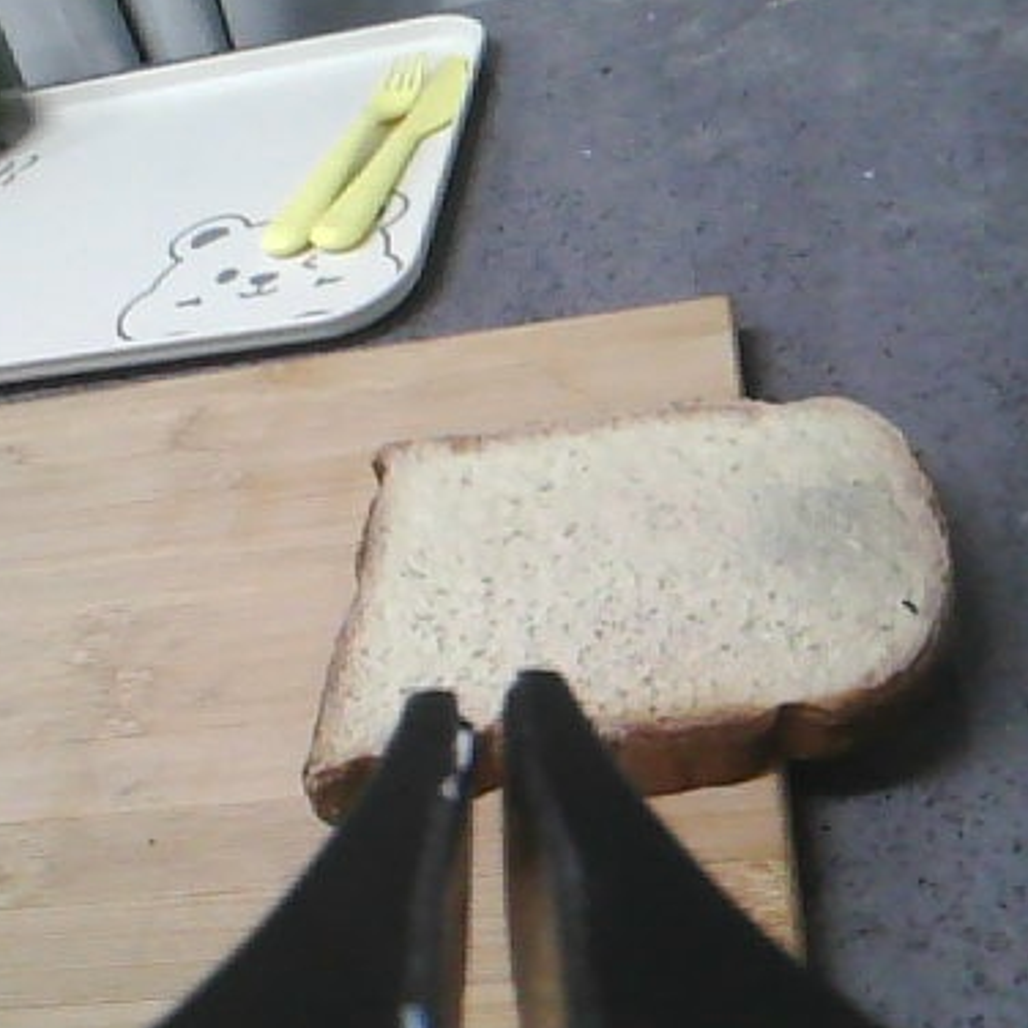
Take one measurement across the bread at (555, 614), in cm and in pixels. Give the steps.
Real size ≈ 13.5 cm
Edges: (336, 642), (950, 566)
Size in the image = √((950 − 336)² + (642 − 566)²) = 619 px
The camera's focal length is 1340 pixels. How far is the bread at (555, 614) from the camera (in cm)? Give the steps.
Distance from the camera = focal length × real size / size in the image = 1340 × 13.5 / 619 = 29.2 cm
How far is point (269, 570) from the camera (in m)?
0.362
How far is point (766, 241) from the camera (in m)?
0.460
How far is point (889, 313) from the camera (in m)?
0.411
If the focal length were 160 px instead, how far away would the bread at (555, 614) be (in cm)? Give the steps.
Distance from the camera = focal length × real size / size in the image = 160 × 13.5 / 619 = 3.5 cm
